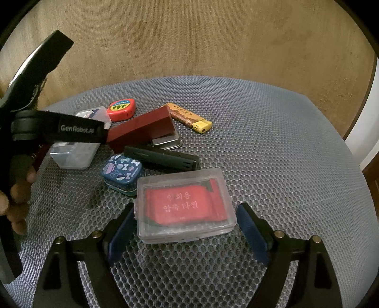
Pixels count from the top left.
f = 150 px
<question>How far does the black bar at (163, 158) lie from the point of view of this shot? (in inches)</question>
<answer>5.3 inches.</answer>
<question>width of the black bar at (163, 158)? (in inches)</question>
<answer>Probably around 0.6 inches.</answer>
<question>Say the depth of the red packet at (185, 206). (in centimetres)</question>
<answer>Approximately 9.9 centimetres.</answer>
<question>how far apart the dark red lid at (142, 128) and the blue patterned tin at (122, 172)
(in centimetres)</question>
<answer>approx 5.3 centimetres</answer>
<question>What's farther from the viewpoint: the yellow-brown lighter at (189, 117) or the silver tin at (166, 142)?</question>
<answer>The yellow-brown lighter is further.</answer>
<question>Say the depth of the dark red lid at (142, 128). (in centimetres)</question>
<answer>Depth: 14.7 centimetres.</answer>
